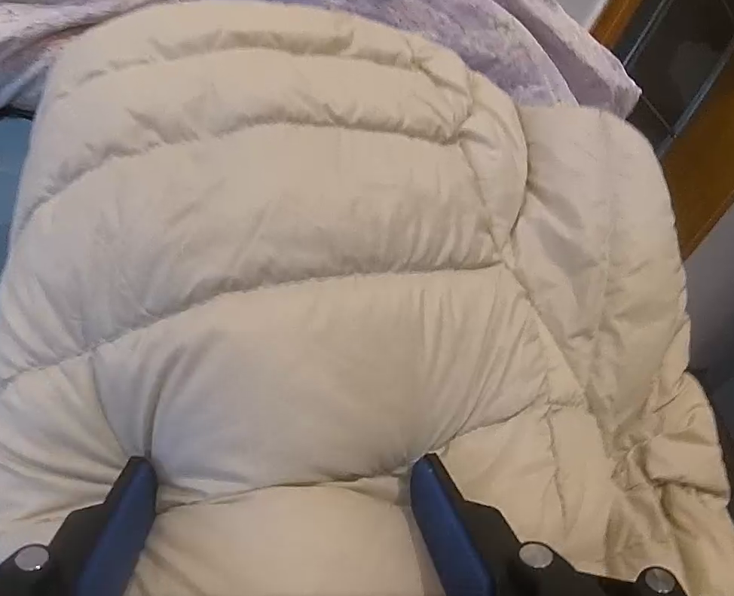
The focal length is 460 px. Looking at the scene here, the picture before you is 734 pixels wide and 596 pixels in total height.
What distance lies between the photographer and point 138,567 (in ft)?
0.26

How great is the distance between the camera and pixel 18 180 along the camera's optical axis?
232 millimetres

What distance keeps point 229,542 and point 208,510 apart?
10 mm

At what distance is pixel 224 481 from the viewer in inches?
3.71

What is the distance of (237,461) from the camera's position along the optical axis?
0.310 feet

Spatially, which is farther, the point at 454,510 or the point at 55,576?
the point at 454,510

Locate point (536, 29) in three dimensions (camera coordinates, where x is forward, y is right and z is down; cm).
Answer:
(41.1, 19.0, -28.6)

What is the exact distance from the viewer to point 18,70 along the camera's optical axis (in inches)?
9.80

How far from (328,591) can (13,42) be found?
389mm

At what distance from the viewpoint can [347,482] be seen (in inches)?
4.10

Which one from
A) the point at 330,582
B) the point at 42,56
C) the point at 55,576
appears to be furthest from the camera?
the point at 42,56

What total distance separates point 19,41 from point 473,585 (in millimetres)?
404

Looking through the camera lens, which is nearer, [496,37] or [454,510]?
[454,510]

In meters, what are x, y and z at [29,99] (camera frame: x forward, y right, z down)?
(0.273, -0.257, -0.171)

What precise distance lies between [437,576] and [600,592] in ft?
0.12

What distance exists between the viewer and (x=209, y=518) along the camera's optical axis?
9.0 centimetres

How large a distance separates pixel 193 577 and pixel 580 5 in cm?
79.1

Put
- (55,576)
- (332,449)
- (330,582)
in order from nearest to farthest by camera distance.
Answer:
(55,576) → (330,582) → (332,449)

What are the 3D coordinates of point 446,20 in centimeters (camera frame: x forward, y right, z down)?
(35.9, 8.0, -24.8)

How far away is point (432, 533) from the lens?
94mm

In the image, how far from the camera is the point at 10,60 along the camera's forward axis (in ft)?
0.78

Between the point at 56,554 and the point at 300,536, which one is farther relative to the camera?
the point at 300,536
